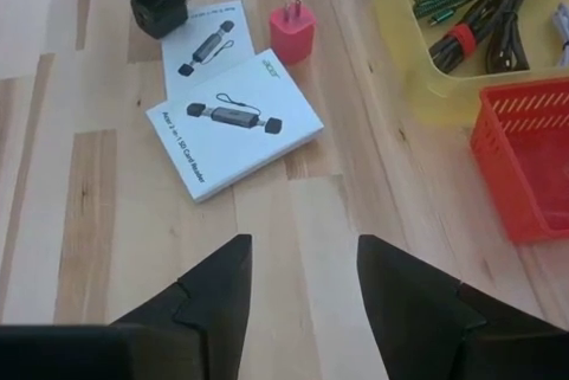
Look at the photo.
Q: Whats the length of the pink-red cube
Use millimeters. Roughly is fine.
A: Approximately 55 mm
Q: Looking at the pink-red cube, how wide is it (millimeters)? Roughly is fine.
A: Approximately 39 mm
Q: Distance of the boxes from the lens (millimeters)? Roughly is fine.
A: Approximately 303 mm
Q: From where this photo was taken, how far away is the pink-red cube (millimeters)? Roughly is fine.
A: Approximately 331 mm
